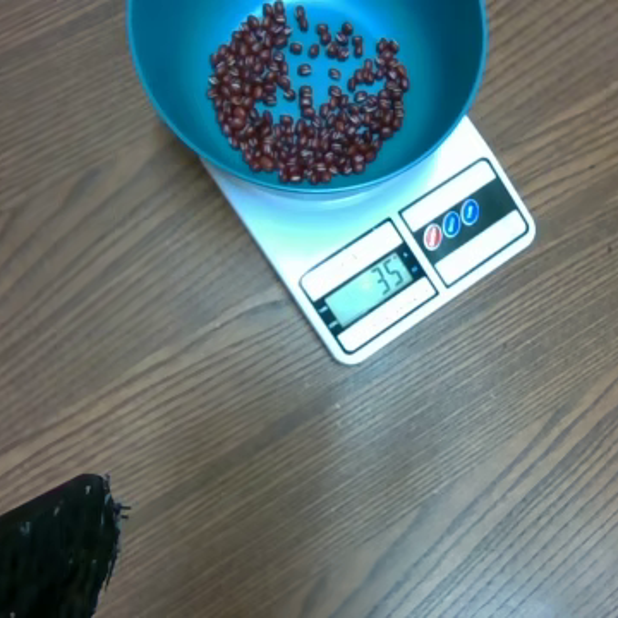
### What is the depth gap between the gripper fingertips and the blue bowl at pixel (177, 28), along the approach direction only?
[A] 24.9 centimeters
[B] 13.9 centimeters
A

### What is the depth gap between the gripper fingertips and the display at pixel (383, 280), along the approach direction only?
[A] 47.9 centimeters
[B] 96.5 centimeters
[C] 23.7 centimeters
C

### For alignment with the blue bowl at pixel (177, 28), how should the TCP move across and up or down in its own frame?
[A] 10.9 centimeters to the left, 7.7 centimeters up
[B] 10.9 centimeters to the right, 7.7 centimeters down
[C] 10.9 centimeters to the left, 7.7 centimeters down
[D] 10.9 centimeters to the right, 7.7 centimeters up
A

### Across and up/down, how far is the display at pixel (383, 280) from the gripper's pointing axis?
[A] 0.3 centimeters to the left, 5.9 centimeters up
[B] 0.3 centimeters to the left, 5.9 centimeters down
B

